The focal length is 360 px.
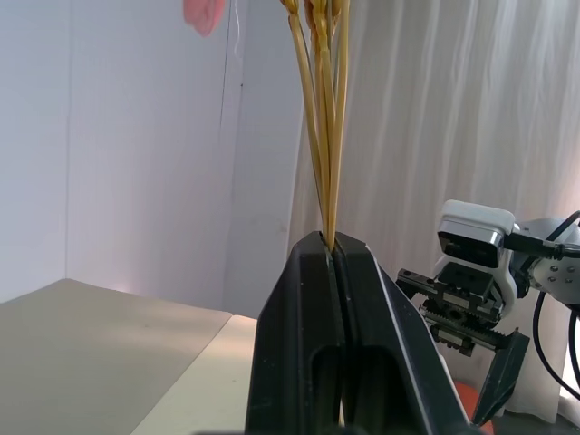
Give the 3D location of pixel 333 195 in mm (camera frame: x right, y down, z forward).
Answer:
(9, -5, 77)

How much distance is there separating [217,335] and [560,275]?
1.773ft

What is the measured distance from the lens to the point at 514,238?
0.235 meters

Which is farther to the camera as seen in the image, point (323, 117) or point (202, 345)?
point (202, 345)

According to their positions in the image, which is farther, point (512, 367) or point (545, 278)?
point (545, 278)

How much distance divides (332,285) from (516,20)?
1.508m

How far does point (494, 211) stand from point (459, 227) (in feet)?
0.085

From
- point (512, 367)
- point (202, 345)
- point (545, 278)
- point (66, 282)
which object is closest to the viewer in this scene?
point (512, 367)

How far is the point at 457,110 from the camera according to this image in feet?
4.153

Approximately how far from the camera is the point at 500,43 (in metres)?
1.208

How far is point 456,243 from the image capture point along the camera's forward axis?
24.2cm

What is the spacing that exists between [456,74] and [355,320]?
1.425 metres

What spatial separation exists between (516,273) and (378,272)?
0.268 m

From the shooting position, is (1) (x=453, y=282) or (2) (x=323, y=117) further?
(1) (x=453, y=282)

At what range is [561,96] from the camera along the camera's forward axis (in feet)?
3.875

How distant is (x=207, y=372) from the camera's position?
1.774 feet

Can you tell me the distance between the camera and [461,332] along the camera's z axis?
0.250m

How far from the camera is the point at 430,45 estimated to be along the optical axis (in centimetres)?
126.4

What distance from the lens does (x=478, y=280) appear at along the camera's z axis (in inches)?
9.71

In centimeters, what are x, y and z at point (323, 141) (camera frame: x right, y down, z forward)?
(0.7, -1.7, 7.8)

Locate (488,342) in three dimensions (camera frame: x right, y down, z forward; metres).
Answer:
(0.135, 0.085, 0.242)

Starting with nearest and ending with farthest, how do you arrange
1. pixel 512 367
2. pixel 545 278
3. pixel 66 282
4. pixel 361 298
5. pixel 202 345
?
pixel 361 298 < pixel 512 367 < pixel 545 278 < pixel 202 345 < pixel 66 282

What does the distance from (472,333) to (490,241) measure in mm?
68
